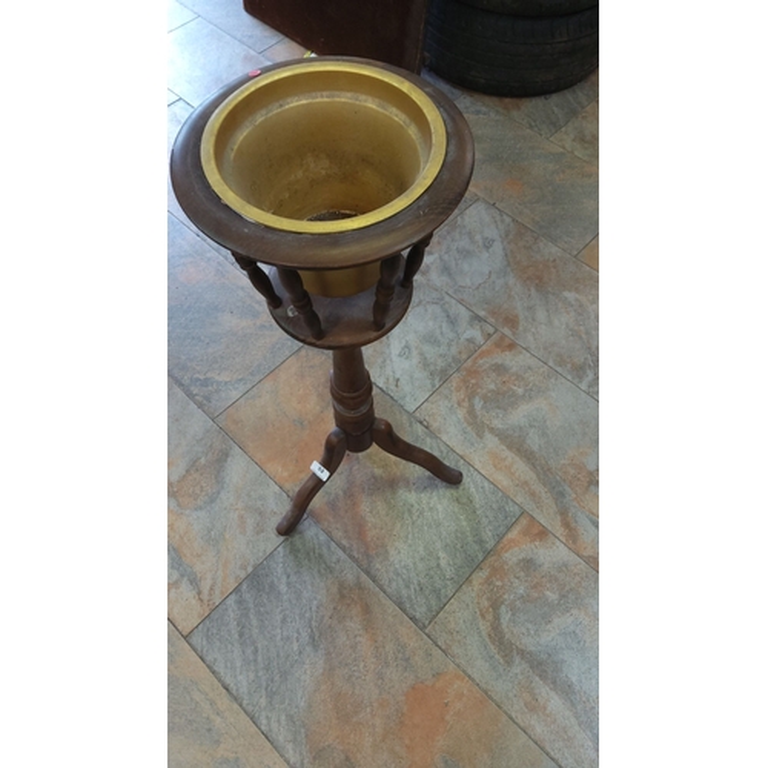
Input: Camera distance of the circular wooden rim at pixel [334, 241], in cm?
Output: 92.6 centimetres
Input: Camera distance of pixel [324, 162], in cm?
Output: 113.4 centimetres
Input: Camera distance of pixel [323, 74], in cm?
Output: 105.6 centimetres
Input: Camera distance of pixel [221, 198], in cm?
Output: 95.3 centimetres
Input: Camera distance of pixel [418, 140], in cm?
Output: 102.8 centimetres
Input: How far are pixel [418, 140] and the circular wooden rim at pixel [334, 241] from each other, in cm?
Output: 19.1 centimetres
